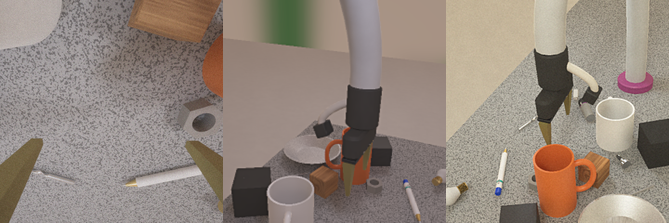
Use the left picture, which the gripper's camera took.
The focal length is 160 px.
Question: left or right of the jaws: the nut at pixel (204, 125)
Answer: right

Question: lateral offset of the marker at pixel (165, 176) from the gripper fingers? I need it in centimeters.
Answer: right by 7.1 centimeters

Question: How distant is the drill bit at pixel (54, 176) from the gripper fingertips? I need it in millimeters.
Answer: 148 millimeters

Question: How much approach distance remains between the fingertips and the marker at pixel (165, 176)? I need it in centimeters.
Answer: 6.0 centimeters

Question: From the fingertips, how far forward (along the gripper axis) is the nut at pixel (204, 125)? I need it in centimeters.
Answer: 5.8 centimeters

